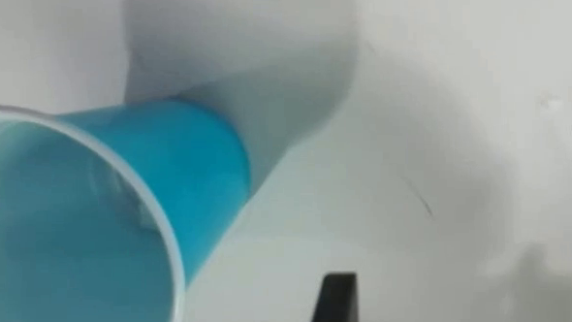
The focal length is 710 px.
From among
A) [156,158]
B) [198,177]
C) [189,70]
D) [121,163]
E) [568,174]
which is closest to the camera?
[121,163]

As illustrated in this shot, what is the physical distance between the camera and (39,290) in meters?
0.257

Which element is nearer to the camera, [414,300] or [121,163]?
[121,163]

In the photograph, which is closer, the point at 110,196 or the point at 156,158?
the point at 156,158

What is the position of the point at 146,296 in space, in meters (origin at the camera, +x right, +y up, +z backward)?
(-0.051, -0.051, -0.278)

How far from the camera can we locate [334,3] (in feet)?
0.974

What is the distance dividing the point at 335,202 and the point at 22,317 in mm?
132

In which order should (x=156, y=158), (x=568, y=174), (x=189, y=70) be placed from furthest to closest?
(x=189, y=70)
(x=568, y=174)
(x=156, y=158)

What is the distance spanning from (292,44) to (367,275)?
0.355 feet

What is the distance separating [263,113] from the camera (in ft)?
1.037

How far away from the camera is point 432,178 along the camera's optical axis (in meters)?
0.305

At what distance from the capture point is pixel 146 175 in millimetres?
209

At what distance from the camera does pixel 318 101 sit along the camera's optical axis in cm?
30.9

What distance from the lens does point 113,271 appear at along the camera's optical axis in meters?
0.289

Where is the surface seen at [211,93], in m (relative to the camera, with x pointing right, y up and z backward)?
(-0.030, 0.028, -0.320)

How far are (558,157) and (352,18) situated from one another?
104mm

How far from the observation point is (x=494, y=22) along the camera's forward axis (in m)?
0.283

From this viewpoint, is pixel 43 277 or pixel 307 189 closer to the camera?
pixel 43 277

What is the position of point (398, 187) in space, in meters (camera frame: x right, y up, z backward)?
(0.049, -0.012, -0.309)

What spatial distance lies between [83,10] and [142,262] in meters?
0.109

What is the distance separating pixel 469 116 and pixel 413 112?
0.078 ft

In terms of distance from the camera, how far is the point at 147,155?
220 millimetres

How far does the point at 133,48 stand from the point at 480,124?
0.150 m
